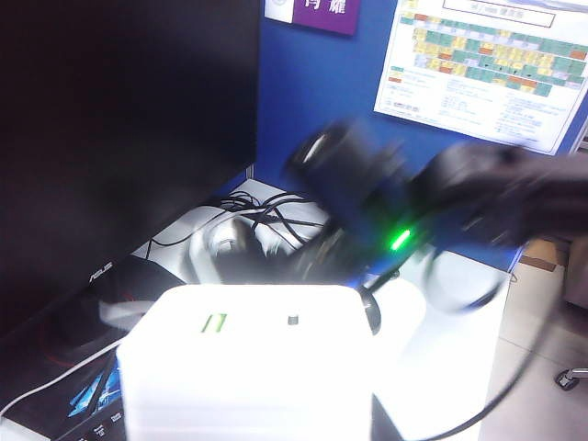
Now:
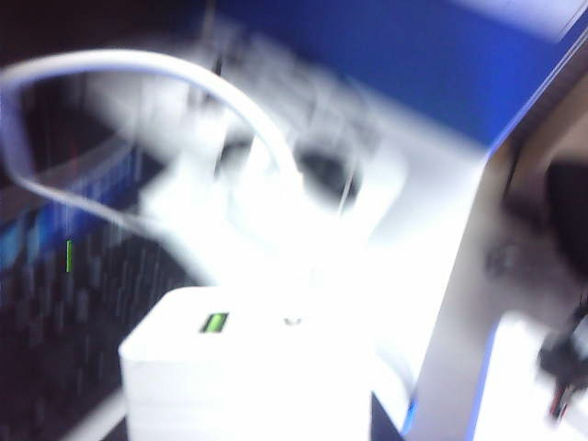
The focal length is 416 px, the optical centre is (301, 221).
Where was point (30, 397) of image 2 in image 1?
out of view
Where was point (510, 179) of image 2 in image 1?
[565, 282]
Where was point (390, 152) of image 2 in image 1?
[413, 275]
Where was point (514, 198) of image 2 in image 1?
[573, 302]
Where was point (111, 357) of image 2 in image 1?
out of view
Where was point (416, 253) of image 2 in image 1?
[447, 373]
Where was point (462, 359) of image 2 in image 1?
out of view
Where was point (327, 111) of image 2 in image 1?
hidden
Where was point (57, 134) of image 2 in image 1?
[128, 289]
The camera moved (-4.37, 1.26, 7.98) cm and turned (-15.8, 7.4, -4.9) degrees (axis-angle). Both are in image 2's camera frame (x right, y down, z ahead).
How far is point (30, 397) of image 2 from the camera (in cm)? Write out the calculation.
In image 1: out of view, so can't triangulate
Estimated depth ≈ 32.1 cm
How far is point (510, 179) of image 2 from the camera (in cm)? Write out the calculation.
In image 1: (565, 282)
Lens distortion: small
Without the rotation = (565, 282) rotated by (15.8, -7.4, 4.9) degrees = (492, 185)
Parallax in x = 492 - 510 = -18 px
Pixels from centre = 492 - 301 = 191 px
Depth = (focal length × move right - pixels from centre × move ahead) / parallax = (416 × (-4.37) - 191 × 7.98) / (-18) = (-1817.92 - 1524.18) / (-18) = -3342.1 / (-18) = 185.7 cm
